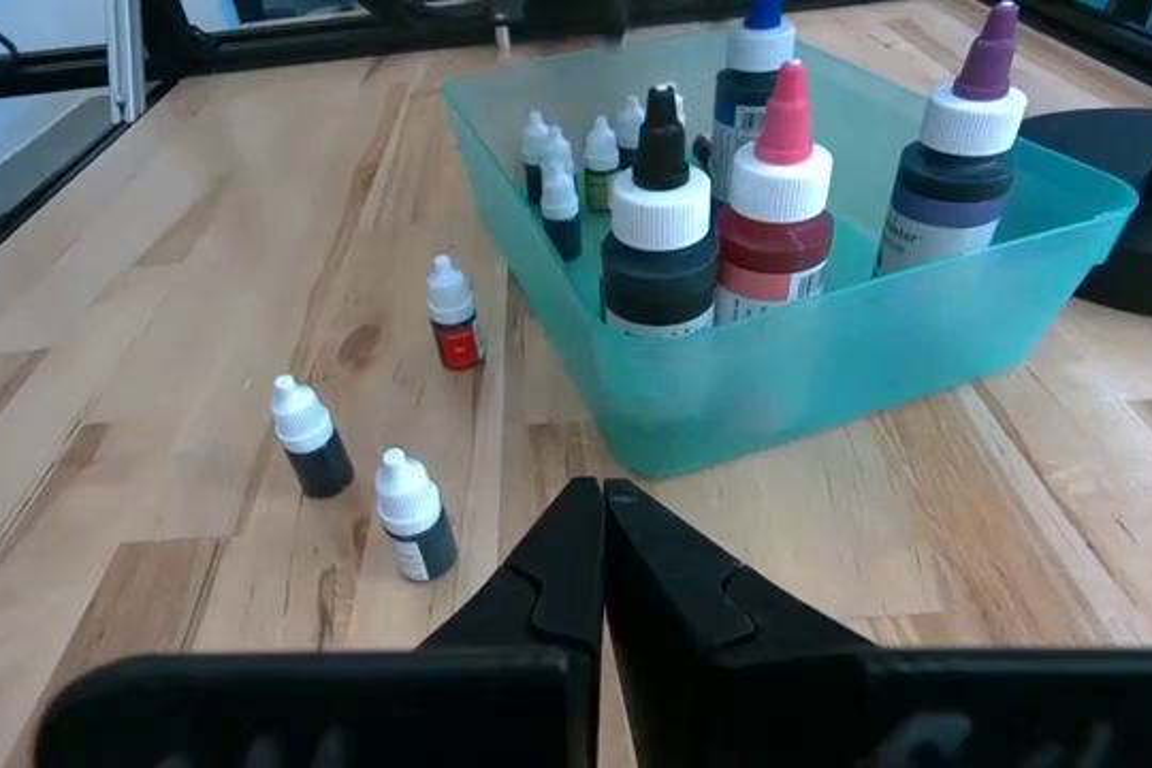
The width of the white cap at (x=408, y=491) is 0.018 metres.
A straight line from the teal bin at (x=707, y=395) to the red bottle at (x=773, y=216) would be 0.054 metres long.
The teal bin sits 0.207 metres from the camera.
